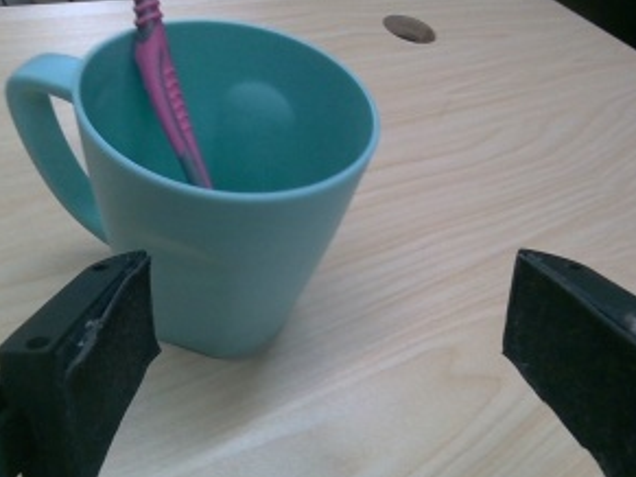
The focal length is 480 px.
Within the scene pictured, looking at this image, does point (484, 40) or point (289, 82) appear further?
point (484, 40)

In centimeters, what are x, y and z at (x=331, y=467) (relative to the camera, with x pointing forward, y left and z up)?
(17.5, -0.5, -8.5)

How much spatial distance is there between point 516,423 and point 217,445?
0.126 metres

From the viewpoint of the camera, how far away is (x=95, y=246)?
21.1cm

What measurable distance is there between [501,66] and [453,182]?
0.598 ft

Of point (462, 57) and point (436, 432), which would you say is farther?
point (462, 57)

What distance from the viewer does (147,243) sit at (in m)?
0.133

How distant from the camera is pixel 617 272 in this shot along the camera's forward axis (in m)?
0.286

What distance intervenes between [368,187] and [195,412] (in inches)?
6.41

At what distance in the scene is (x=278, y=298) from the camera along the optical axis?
164 millimetres

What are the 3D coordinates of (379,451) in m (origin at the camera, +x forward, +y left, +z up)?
(0.183, -0.023, -0.082)

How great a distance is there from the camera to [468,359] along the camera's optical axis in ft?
0.725

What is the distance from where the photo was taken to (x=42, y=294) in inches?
7.46

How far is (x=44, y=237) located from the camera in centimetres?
20.7

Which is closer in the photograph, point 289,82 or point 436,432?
point 289,82

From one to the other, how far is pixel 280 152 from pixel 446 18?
0.355 meters

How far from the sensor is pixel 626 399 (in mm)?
70
